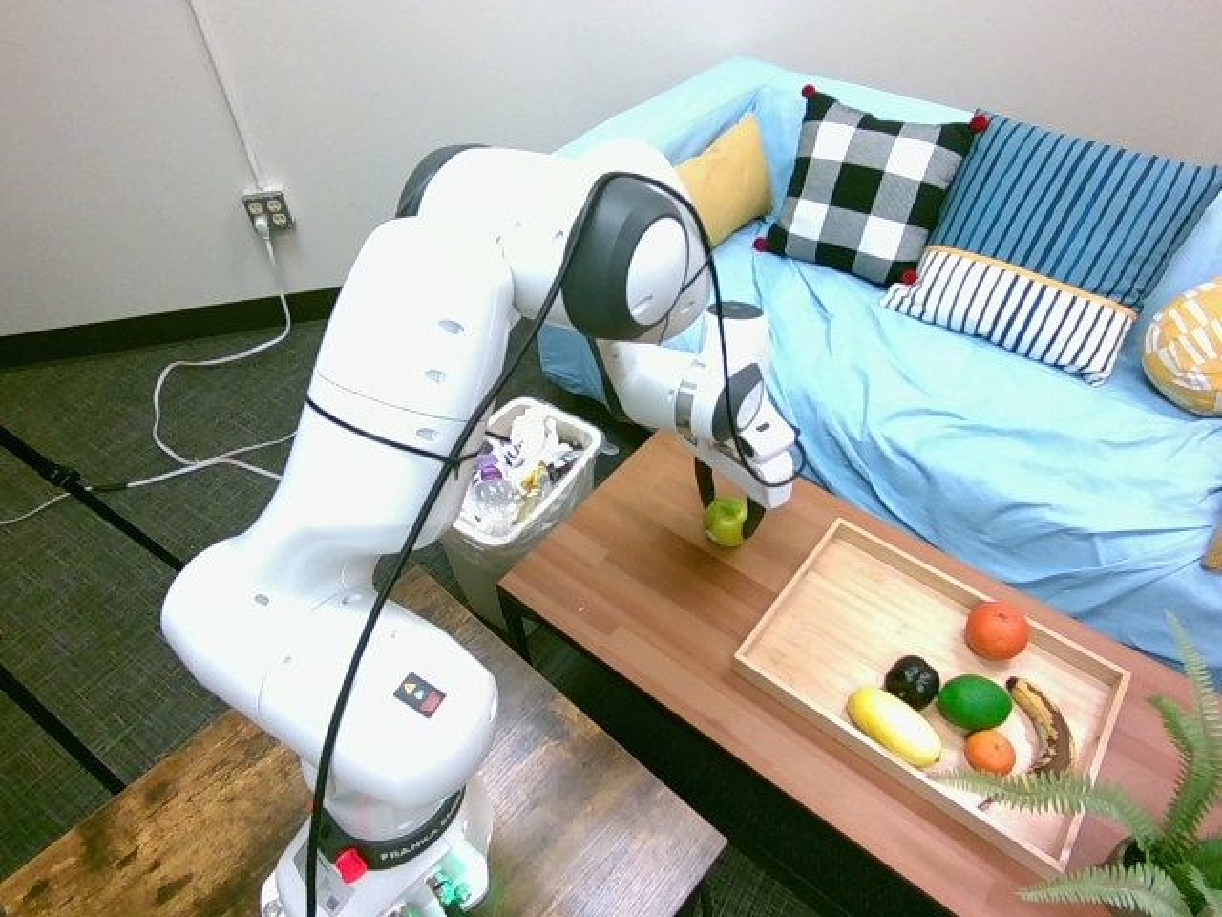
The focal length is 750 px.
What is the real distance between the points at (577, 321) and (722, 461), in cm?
56.9
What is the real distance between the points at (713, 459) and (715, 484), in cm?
7.7
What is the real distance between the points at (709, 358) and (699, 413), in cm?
6.6
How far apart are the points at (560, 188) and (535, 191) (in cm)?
1.7
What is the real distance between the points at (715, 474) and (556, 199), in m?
0.68
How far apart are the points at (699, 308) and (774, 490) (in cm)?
36.6
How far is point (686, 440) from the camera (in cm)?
108.7
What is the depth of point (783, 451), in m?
0.95
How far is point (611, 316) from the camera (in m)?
0.47
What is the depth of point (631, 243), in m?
0.45
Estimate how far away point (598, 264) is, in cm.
45.7
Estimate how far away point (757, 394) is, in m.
0.87
